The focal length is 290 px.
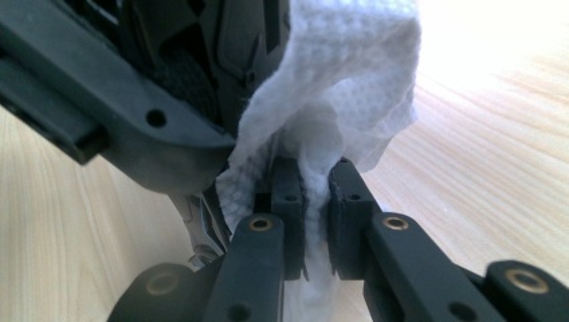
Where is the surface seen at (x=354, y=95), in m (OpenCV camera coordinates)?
(0.023, -0.021, 0.093)

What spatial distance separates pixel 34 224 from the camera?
0.771 feet

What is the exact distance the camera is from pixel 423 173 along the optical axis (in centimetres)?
19.1

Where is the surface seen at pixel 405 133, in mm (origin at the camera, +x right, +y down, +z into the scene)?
(89, -20, 214)

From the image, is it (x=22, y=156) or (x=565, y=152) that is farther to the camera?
(x=22, y=156)

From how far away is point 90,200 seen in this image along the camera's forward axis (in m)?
0.238

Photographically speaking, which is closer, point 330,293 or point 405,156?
point 330,293

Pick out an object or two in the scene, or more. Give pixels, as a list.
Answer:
- white wipe (336, 87)

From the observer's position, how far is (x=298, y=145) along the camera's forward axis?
98 mm

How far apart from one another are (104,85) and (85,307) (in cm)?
20.3

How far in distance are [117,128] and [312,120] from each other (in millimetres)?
65

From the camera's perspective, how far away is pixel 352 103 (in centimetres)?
9.4

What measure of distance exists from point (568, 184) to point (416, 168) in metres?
0.081

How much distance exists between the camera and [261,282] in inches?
2.02

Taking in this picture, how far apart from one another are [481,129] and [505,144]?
0.058 feet

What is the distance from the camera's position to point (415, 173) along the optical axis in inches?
7.57

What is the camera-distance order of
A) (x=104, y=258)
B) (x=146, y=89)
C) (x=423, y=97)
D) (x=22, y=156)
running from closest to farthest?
1. (x=146, y=89)
2. (x=104, y=258)
3. (x=423, y=97)
4. (x=22, y=156)

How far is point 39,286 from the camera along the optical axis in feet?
0.649
